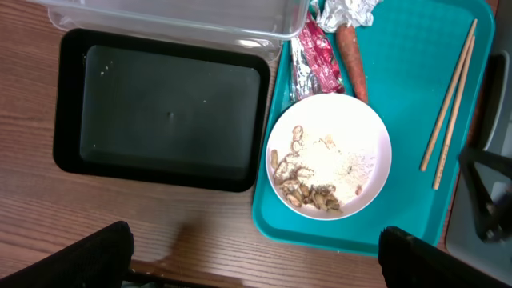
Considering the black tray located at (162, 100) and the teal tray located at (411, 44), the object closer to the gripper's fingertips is the black tray.
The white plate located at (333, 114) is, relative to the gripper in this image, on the right.
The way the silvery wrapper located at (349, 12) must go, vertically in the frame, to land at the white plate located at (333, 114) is down.
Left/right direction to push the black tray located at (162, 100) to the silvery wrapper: right.
